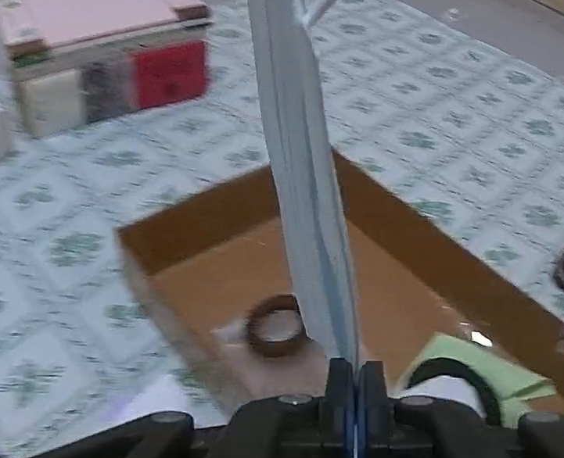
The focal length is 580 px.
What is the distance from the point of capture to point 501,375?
0.42 m

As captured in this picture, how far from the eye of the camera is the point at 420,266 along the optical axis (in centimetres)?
49.5

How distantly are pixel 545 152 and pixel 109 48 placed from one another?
557mm

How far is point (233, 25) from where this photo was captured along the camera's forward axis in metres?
0.88

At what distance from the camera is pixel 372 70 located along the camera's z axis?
80.7 centimetres

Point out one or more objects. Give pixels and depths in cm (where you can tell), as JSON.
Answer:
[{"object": "green cloth", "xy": [493, 366], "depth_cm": 42.1}, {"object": "brown tape roll", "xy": [278, 327], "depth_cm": 43.1}, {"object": "blue face mask", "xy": [309, 174]}]

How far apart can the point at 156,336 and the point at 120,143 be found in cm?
26.2

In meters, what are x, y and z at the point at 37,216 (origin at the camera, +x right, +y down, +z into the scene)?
(-0.233, -0.012, 0.522)

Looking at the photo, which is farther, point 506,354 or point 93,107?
point 93,107

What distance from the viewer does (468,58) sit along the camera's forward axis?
0.90 m

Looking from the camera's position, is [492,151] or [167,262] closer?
[167,262]

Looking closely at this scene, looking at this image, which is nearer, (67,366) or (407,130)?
(67,366)

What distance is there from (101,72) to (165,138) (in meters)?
0.11

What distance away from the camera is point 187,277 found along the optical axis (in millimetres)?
484

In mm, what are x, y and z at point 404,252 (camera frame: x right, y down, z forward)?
(107, 21, 507)

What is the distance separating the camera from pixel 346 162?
0.52 m

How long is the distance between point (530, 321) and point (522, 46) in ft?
2.40

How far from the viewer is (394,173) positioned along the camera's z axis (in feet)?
2.05
